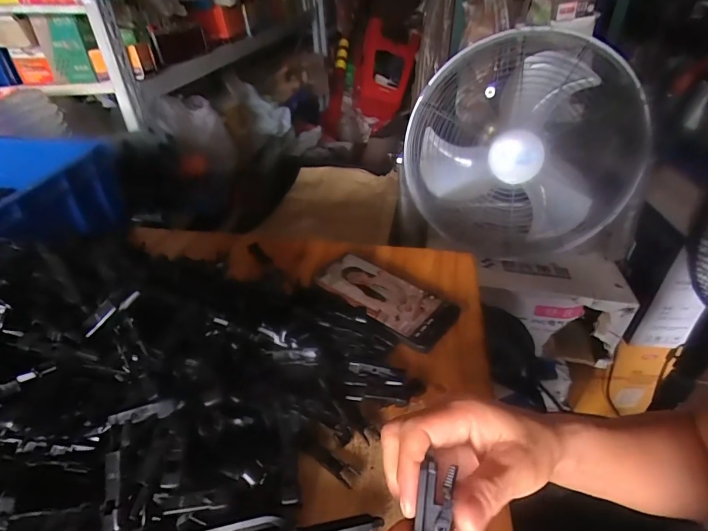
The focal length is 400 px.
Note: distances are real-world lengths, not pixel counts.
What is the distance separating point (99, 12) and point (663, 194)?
4.237ft

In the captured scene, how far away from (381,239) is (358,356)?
2.301 feet

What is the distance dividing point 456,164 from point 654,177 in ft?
1.212

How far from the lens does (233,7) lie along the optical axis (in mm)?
2066

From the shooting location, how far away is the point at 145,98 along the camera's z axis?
107.5cm

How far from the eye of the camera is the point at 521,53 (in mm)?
659

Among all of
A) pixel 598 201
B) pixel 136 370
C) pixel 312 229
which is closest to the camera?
pixel 136 370

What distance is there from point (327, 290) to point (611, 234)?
689 mm

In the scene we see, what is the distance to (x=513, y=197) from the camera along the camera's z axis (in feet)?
2.690

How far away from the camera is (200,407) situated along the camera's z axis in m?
0.271

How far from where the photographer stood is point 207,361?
30.6cm

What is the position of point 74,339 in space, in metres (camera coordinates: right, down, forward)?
(-0.170, 0.045, 0.245)

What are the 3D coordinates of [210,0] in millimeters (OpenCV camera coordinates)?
(-654, -1205, 1835)

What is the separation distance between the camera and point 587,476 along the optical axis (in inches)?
11.08

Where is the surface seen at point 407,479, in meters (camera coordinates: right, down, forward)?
(0.028, 0.113, 0.213)

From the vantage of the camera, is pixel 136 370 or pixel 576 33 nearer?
pixel 136 370

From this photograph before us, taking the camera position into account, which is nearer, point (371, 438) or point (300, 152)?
point (371, 438)

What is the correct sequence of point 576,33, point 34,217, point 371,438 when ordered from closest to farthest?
point 371,438, point 34,217, point 576,33

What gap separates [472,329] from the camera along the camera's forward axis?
0.425m

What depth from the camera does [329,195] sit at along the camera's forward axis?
1316mm

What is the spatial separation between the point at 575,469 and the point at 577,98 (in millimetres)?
660

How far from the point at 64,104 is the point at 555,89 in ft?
5.221

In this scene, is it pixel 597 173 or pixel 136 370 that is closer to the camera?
pixel 136 370
